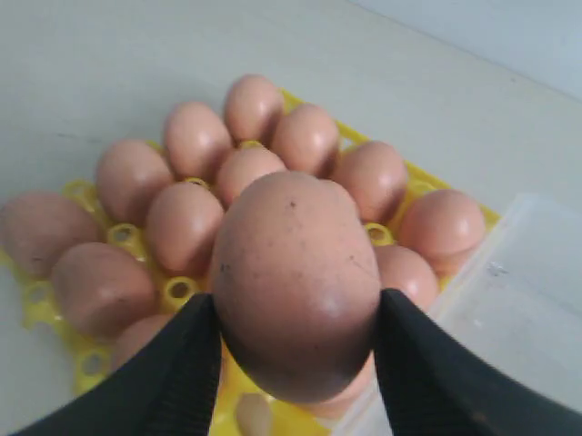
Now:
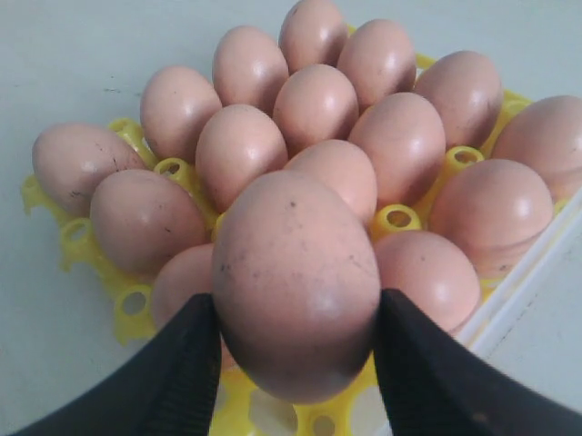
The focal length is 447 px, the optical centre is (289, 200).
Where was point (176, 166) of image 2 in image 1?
[128, 230]
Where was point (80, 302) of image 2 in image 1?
[35, 352]
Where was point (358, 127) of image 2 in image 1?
hidden
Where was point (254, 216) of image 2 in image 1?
moved
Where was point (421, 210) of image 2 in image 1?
hidden
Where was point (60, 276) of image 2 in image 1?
[15, 327]
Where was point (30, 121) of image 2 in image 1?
out of view
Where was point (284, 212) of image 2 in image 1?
moved
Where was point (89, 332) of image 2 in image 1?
[45, 381]
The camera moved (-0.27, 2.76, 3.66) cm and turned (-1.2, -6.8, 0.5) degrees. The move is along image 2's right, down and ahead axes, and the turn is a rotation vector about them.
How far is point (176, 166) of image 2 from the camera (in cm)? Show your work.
Match in image 1: (128, 230)
Lens distortion: small
With the camera's turn undone = (128, 230) rotated by (1.2, 6.8, -0.5) degrees = (186, 221)
Parallax in y = 221 − 166 = 55 px
Pixels from centre = 221 − 200 = 21 px
Depth = (focal length × move down − pixels from centre × move ahead) / parallax = (447 × 2.76 − 21 × 3.66) / 55 = (1233.72 − 76.86) / 55 = 1156.86 / 55 = 21.0 cm
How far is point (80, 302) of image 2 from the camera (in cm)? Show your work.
Match in image 1: (35, 352)
Lens distortion: small
With the camera's turn undone = (35, 352) rotated by (1.2, 6.8, -0.5) degrees = (104, 335)
Parallax in y = 335 − 302 = 33 px
Pixels from centre = 335 − 200 = 135 px
Depth = (focal length × move down − pixels from centre × move ahead) / parallax = (447 × 2.76 − 135 × 3.66) / 33 = (1233.72 − 494.1) / 33 = 739.62 / 33 = 22.4 cm
